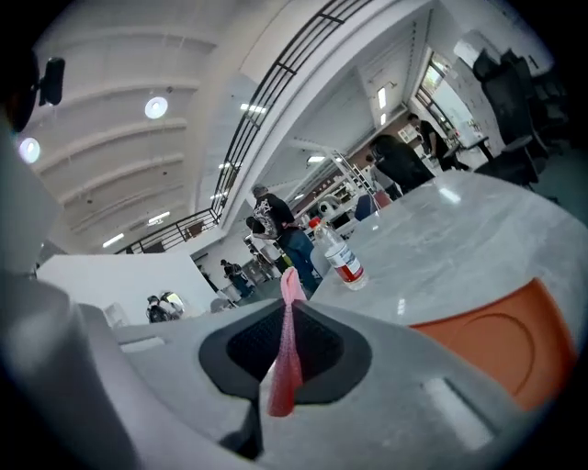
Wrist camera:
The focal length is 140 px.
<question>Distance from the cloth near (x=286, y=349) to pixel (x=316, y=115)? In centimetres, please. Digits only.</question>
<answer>348.0</answer>
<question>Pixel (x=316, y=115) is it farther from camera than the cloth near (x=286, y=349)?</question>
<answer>Yes.</answer>
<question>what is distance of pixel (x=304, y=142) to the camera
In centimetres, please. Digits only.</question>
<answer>307.6</answer>
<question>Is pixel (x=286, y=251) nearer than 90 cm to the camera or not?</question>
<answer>No.</answer>
